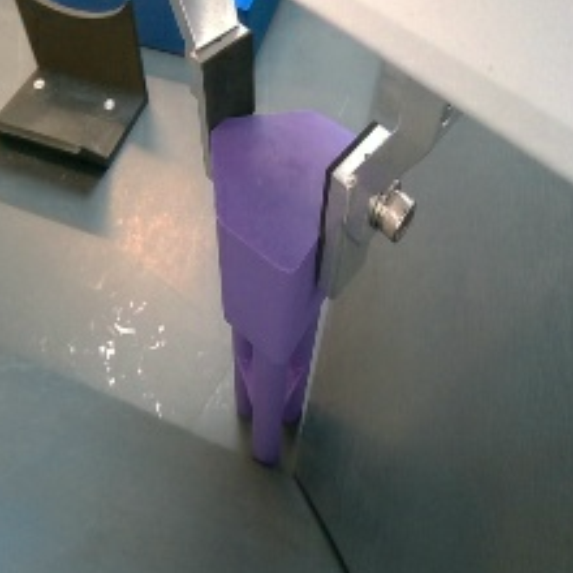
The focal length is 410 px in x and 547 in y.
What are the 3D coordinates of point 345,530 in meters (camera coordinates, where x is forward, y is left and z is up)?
(0.185, -0.026, -0.083)

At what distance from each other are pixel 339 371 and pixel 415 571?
0.321 ft

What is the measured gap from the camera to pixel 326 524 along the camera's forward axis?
0.194 m

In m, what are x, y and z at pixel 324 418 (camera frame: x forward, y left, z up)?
(0.231, -0.021, -0.056)

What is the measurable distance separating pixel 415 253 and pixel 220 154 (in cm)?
14.5

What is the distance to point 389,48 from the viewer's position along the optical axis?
0.076 meters

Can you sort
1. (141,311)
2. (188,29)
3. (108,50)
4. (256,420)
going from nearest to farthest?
(188,29), (256,420), (141,311), (108,50)

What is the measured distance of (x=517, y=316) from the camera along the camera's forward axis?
177mm

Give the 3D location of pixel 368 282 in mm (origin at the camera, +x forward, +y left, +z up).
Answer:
(261, -52, 2)

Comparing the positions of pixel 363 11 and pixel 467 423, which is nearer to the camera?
pixel 363 11

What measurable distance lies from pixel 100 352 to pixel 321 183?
0.197 m

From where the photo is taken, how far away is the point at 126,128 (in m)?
0.356

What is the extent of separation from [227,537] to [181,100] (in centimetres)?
31.7

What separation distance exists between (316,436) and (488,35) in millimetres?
188

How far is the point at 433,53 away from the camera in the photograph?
0.233ft

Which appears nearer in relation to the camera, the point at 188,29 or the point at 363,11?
the point at 363,11

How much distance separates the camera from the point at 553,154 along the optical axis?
65mm

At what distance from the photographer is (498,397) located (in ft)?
0.543

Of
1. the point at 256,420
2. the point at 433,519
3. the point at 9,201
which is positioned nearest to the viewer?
the point at 433,519

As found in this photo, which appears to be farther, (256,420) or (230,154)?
(256,420)

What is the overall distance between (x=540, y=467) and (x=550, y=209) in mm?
93

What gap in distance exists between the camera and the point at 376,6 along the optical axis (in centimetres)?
7.5

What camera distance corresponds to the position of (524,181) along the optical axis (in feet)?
0.688
